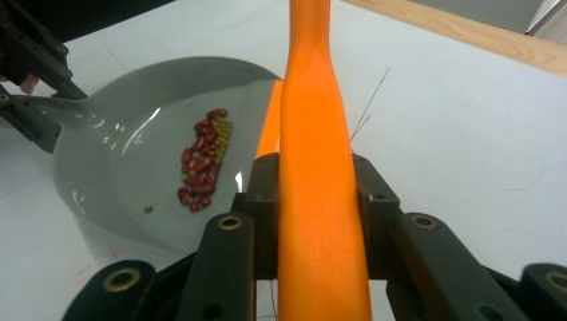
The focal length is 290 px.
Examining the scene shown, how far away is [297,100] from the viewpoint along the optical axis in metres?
0.106

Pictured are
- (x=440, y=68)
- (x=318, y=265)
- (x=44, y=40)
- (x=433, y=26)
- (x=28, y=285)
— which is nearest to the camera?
(x=318, y=265)

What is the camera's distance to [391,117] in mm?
256

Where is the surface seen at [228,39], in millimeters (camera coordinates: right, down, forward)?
(-70, -154, 369)

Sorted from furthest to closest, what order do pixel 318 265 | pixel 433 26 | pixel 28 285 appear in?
pixel 433 26
pixel 28 285
pixel 318 265

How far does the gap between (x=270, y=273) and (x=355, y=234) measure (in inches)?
0.99

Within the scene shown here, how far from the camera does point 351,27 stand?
35.8 centimetres

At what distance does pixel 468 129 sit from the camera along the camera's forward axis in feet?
0.785

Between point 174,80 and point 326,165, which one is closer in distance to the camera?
point 326,165

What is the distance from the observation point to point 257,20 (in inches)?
15.51

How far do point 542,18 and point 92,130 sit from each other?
6.748 ft

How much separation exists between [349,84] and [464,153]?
12.1cm

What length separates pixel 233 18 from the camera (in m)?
0.405

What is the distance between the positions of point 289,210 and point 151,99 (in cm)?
22.5

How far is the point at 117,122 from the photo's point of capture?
0.804 ft

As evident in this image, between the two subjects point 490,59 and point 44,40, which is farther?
point 490,59

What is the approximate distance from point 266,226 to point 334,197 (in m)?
0.021

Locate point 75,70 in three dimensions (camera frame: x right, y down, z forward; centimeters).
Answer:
(-25.4, -11.0, 35.3)

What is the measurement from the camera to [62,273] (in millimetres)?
193

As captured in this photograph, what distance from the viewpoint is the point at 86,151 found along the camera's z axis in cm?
22.1

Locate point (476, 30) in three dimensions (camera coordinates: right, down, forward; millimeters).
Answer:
(251, -169, 374)

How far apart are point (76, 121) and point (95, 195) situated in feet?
0.211
